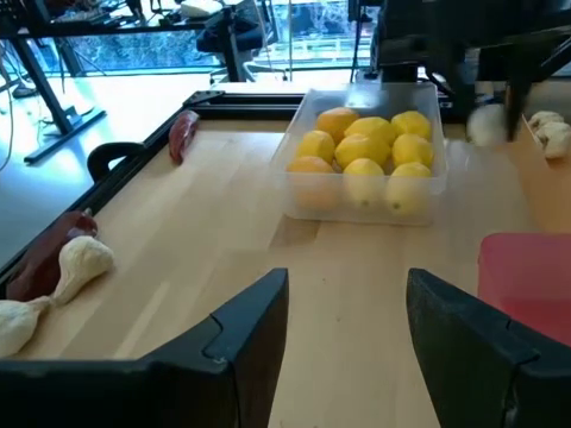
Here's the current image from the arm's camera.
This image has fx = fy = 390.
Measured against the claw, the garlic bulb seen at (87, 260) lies left.
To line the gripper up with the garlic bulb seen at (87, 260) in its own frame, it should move 23.4 centimetres to the left and 11.1 centimetres down.
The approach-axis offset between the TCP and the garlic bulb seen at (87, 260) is 23.9 centimetres.
